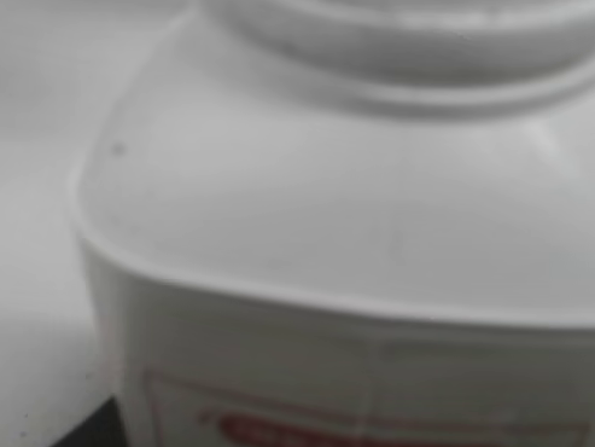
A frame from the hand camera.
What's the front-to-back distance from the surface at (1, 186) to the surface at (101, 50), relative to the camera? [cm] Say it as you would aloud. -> Six centimetres
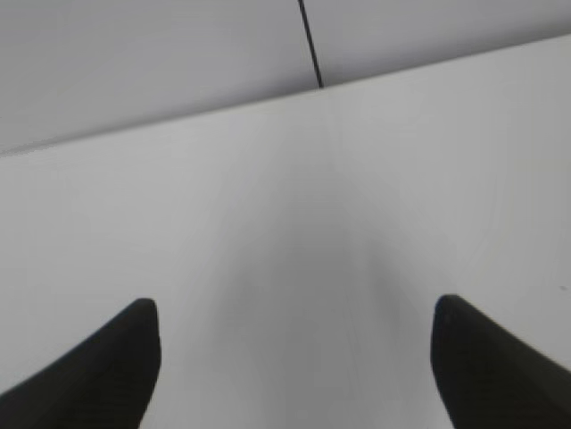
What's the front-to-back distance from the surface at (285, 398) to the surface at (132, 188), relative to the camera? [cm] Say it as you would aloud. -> Ten centimetres
